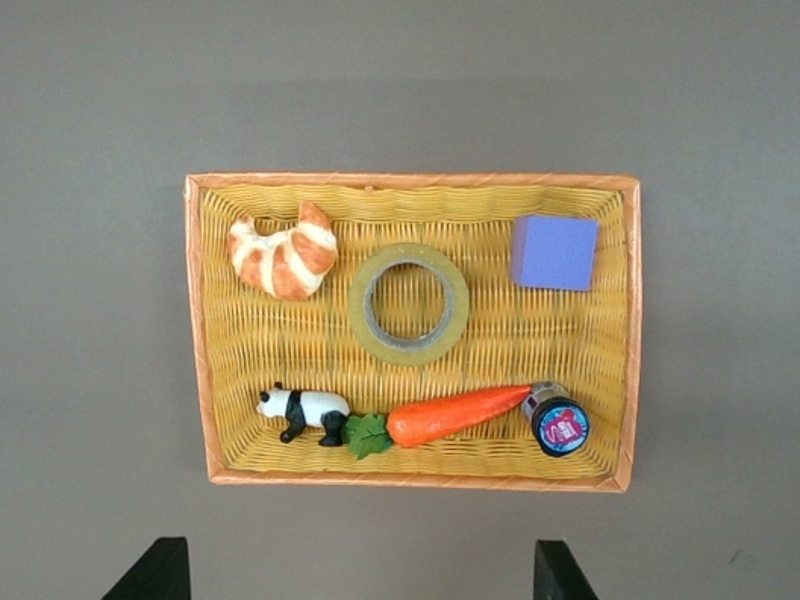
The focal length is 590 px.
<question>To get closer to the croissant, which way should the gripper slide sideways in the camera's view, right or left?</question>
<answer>Left</answer>
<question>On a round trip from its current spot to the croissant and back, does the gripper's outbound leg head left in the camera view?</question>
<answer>Yes</answer>
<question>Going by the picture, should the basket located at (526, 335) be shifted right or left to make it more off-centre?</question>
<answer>Right</answer>
